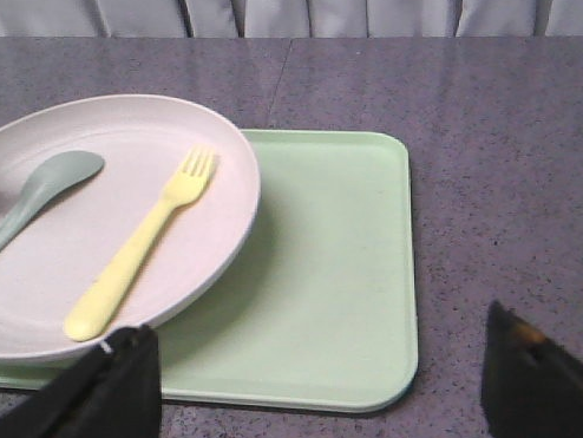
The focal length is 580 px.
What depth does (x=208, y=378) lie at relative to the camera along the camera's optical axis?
0.32 meters

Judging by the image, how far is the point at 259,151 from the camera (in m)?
0.49

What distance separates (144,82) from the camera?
0.62 m

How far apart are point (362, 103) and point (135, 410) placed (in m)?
0.48

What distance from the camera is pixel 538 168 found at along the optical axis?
0.46 metres

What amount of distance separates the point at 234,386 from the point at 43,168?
0.24 m

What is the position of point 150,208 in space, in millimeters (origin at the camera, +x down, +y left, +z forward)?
(-8, 105, 436)

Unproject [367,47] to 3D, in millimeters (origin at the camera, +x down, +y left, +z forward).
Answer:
(-194, -87, 655)

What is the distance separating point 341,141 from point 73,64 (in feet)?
1.14

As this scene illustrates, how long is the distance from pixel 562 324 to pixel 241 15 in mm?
527

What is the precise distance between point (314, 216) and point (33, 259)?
19.5cm

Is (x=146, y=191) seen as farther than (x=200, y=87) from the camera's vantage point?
No

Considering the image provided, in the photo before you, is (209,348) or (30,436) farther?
(209,348)

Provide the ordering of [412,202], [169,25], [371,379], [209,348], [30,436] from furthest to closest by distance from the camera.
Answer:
[169,25] → [412,202] → [209,348] → [371,379] → [30,436]

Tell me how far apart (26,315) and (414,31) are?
0.51 meters

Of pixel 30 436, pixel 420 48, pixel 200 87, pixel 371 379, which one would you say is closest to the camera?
pixel 30 436

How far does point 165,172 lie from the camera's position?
18.49 inches

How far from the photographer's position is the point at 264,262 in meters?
0.39

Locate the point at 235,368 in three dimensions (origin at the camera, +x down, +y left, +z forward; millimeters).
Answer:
(83, 31, 326)

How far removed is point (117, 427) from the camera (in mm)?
97

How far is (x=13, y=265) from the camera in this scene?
0.40m

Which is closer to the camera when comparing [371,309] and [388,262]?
[371,309]

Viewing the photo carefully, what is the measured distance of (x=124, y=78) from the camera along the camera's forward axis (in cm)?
62.5
